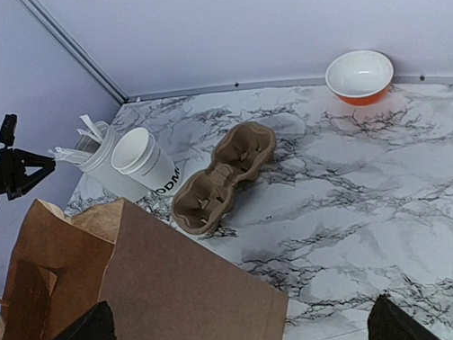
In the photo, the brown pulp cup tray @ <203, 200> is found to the left of the gripper.
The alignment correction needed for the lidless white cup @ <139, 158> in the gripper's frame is 0.17 m to the left and 0.12 m down.
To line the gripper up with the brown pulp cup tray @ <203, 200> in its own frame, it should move 0.06 m to the left and 0.20 m down.
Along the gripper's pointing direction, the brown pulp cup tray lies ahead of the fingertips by 0.39 m.
